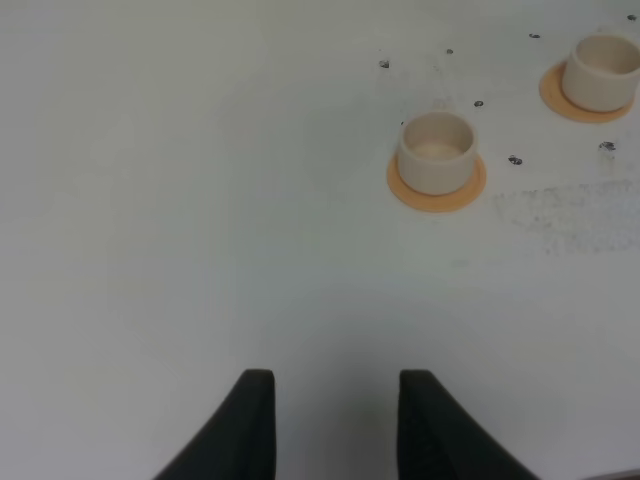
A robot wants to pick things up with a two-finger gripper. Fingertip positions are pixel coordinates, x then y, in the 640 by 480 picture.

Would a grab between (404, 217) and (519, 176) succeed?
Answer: No

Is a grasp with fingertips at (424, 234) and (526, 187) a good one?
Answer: No

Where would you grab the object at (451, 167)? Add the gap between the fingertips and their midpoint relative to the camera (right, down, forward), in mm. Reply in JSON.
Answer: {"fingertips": [[382, 160], [489, 167]], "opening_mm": 77, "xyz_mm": [80, -58, 440]}

